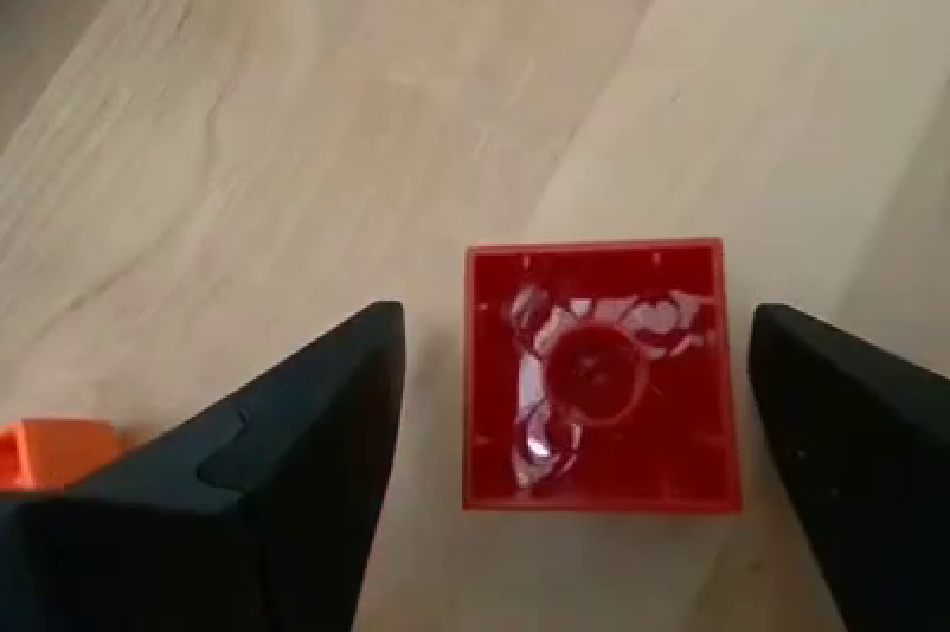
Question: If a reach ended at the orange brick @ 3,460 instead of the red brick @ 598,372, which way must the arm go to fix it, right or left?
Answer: Right

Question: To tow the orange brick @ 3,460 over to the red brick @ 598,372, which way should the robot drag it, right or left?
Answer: Right

